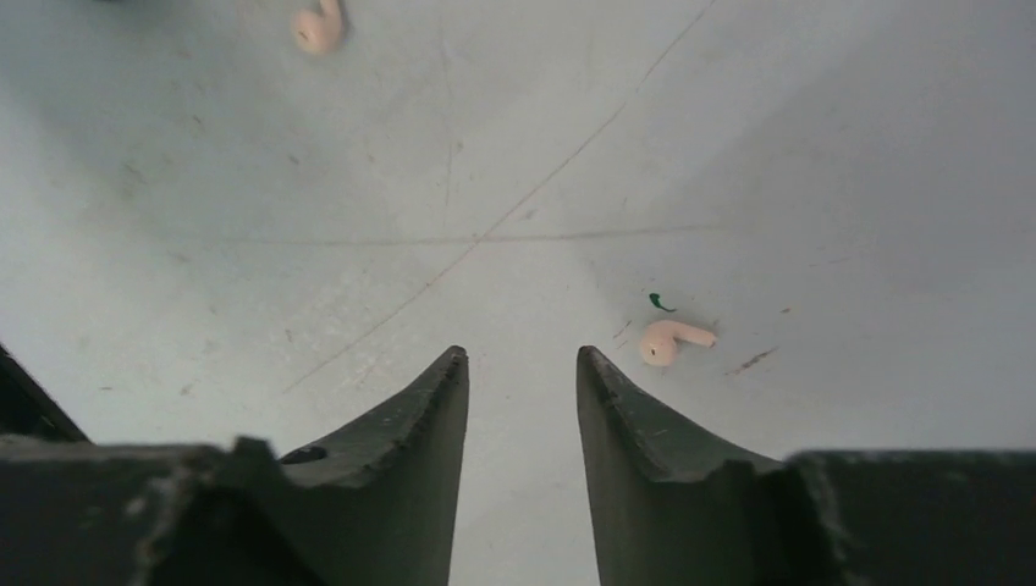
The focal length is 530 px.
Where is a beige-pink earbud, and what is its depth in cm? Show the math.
Position in the image: (667, 330)
Edges: (641, 352), (696, 328)
Size in pixels = √((696 - 641)² + (352 - 328)²) = 60 px
Actual size ≈ 2.5 cm
Distance from the camera = focal length · actual size / size in pixels = 530 · 2.5 / 60 = 22.1 cm
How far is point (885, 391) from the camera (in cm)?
21.8
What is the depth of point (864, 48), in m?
0.195
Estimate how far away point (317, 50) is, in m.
0.199
